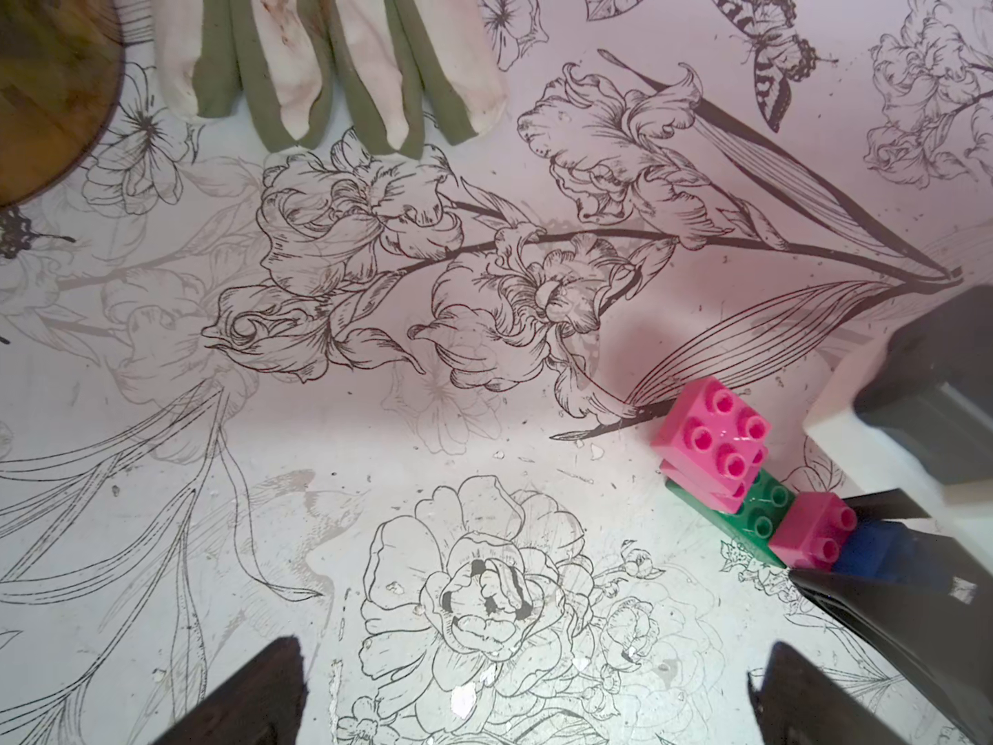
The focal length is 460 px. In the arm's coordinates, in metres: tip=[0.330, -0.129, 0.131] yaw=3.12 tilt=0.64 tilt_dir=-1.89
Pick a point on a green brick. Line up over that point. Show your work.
Green brick: pixel (750, 526)
Going straight down, the gripper lands at: (479, 561)
Gap right in the image: about 0.122 m
Gap up in the image: about 0.014 m
Image right, in the arm's axes = (cos(yaw), sin(yaw)) = (cos(3.12), sin(3.12)) = (-1.000, 0.022)
Image up, in the arm's axes = (-sin(yaw), cos(yaw)) = (-0.022, -1.000)
Move = gap right * image right + gap up * image up = 0.122 * (-1.000, 0.022) + 0.014 * (-0.022, -1.000) = (-0.122, -0.011) m
New position = tip + move = (0.330, -0.129) + (-0.122, -0.011) = (0.208, -0.140) m
Distance to move = sqrt((-0.122)^2 + (-0.011)^2) = 0.122 m
Lined up before the move (within 0.02 m)? 0.122 >= 0.02, so no
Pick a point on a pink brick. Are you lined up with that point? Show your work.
Pink brick: pixel (814, 529)
Going straight down, the gripper lands at: (479, 561)
Gap right in the image: about 0.138 m
Gap up in the image: about 0.014 m
Image right, in the arm's axes = (cos(yaw), sin(yaw)) = (cos(3.12), sin(3.12)) = (-1.000, 0.022)
Image up, in the arm's axes = (-sin(yaw), cos(yaw)) = (-0.022, -1.000)
Move = gap right * image right + gap up * image up = 0.138 * (-1.000, 0.022) + 0.014 * (-0.022, -1.000) = (-0.138, -0.011) m
New position = tip + move = (0.330, -0.129) + (-0.138, -0.011) = (0.192, -0.140) m
Distance to move = sqrt((-0.138)^2 + (-0.011)^2) = 0.138 m
Lined up (within 0.02 m)? 0.138 >= 0.02, so no
